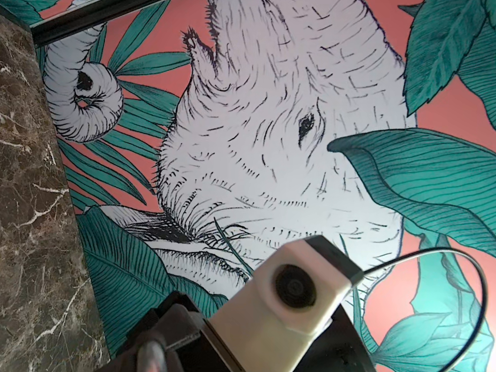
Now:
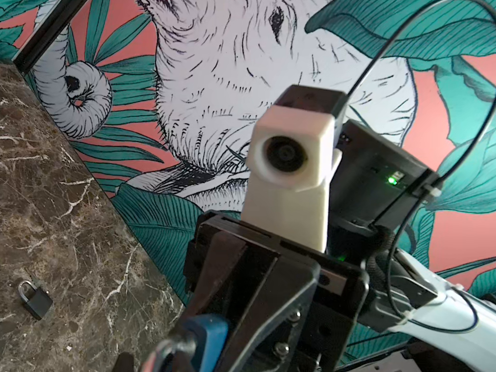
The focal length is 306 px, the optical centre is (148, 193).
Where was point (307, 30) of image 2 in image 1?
[329, 148]
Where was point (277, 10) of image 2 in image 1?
[310, 116]
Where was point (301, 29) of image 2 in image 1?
[324, 145]
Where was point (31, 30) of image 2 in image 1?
[65, 8]
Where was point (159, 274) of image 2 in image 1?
[98, 319]
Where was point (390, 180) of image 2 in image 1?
moved
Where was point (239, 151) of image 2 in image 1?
[224, 229]
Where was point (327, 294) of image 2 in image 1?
moved
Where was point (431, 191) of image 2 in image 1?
moved
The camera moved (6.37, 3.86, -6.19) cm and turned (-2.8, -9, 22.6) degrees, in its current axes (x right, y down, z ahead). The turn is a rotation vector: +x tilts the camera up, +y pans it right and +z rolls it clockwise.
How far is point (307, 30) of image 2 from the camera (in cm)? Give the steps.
In image 1: (329, 148)
Lens distortion: small, but non-square pixels can throw off triangulation
Estimated depth ~ 57.4 cm
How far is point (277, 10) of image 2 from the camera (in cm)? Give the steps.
In image 1: (310, 116)
Lens distortion: small, but non-square pixels can throw off triangulation
Estimated depth ~ 58.1 cm
